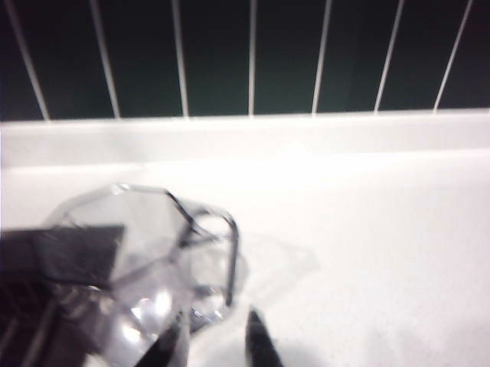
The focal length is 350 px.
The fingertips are 14 cm off the work surface.
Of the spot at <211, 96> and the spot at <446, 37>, the spot at <446, 37> is higher.
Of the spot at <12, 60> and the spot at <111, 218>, the spot at <111, 218> is lower.
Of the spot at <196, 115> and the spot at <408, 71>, the spot at <196, 115> is lower.
